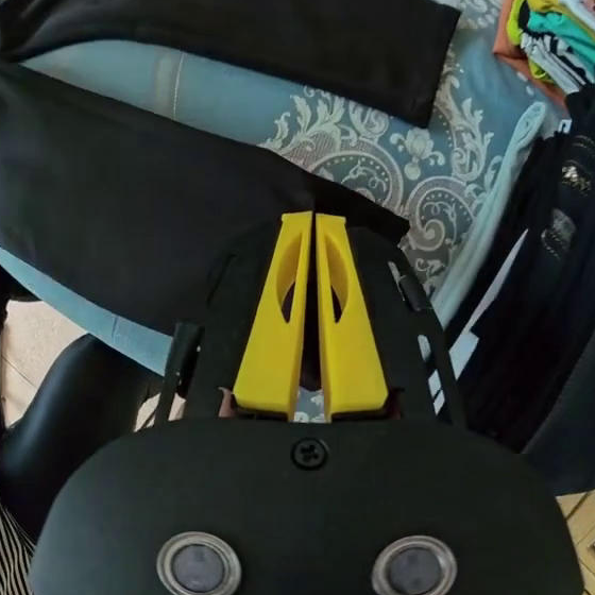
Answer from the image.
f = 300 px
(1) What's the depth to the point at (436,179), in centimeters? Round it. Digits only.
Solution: 30
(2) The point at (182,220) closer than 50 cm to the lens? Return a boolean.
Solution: true
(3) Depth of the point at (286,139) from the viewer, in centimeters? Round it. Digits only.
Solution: 29
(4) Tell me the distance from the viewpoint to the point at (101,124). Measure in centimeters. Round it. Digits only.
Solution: 28
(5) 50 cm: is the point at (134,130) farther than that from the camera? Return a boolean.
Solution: false
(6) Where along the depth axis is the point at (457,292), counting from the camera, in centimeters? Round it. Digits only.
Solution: 27
